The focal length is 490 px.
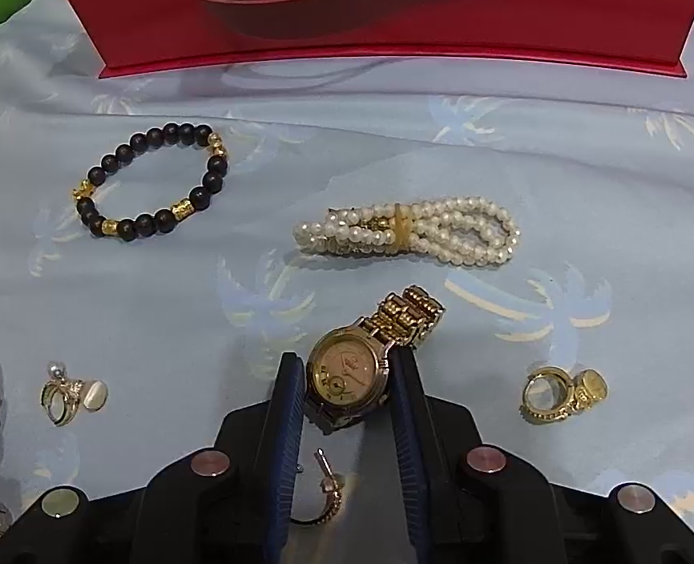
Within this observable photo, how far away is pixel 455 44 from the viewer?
0.21 m

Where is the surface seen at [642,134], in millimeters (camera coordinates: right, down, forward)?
(118, -57, 167)

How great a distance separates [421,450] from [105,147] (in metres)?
0.20

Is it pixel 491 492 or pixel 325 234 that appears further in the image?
pixel 325 234

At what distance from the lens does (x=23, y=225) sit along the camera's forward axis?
7.49 inches

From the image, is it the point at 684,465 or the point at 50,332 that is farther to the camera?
the point at 50,332

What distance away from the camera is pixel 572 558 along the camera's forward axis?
0.224 feet

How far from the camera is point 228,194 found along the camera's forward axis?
0.18 meters

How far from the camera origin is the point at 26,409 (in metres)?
0.14

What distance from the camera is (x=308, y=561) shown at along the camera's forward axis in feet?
0.36

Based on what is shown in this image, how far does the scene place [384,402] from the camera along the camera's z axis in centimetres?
12.8

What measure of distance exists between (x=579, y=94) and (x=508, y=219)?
0.278 feet

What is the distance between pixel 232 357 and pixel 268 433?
0.06 metres

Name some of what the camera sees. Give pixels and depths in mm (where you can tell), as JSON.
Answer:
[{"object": "pearl bracelet", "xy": [409, 228]}, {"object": "black bead bracelet", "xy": [153, 188]}, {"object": "gold watch", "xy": [349, 368], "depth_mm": 123}, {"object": "pearl ring", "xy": [70, 397]}, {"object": "gold ring", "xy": [562, 392]}]

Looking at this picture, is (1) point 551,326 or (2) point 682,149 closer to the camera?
(1) point 551,326

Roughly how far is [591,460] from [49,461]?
6.26 inches

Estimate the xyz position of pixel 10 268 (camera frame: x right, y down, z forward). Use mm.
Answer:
(-144, -3, 177)

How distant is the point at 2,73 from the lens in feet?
0.96
